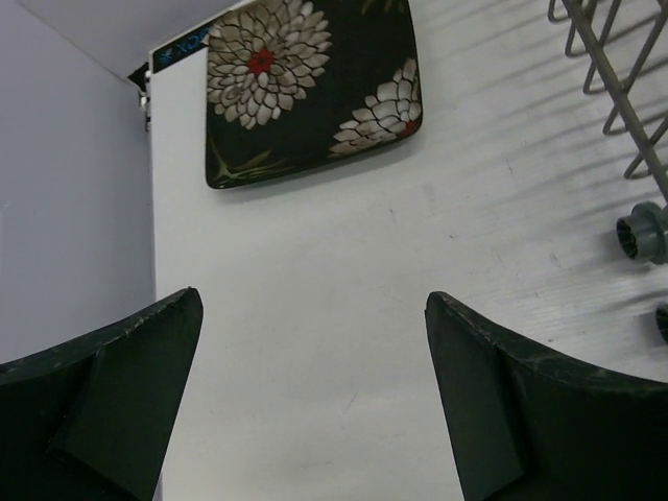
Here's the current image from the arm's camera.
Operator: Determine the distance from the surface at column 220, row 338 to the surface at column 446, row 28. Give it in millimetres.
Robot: 314
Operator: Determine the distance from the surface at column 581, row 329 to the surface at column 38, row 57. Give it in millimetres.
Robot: 510
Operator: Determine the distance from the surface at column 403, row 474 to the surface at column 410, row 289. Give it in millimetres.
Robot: 120
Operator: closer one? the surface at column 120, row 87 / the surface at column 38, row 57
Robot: surface at column 38, row 57
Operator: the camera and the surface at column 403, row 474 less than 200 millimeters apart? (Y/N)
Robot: N.
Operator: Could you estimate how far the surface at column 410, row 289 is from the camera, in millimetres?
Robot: 289
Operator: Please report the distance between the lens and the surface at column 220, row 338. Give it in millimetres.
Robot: 338
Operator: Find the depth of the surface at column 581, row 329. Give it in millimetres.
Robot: 243
